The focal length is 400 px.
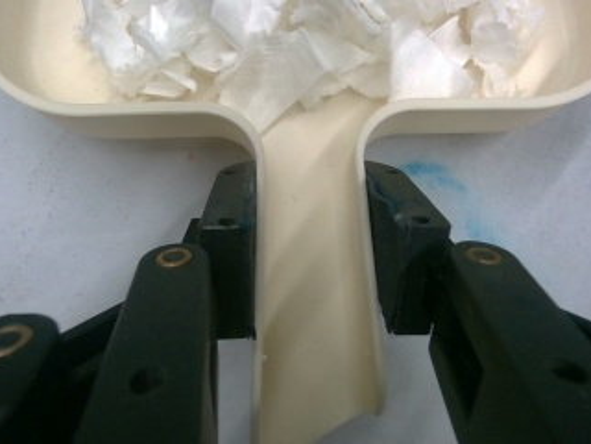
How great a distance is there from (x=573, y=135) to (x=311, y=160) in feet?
0.294

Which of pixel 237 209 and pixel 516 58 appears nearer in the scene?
pixel 237 209

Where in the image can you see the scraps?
[311,47]

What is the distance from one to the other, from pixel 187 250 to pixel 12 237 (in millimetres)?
83

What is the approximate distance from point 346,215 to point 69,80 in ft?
0.274

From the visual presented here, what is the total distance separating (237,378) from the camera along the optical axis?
0.117 metres

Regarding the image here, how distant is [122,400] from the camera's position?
46mm

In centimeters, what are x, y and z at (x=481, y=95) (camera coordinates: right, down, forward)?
(4.9, -3.4, 10.7)

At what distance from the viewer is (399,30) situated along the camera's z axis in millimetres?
104

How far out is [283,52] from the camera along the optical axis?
0.103 metres

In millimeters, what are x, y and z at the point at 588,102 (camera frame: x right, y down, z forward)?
(95, -39, 131)

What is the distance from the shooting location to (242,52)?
10.3cm

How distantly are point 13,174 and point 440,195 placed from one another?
135 millimetres

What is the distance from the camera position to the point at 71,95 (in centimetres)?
10.6

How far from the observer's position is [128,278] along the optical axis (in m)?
0.121

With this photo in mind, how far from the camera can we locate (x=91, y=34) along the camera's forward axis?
0.104m

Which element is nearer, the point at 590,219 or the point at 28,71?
the point at 28,71
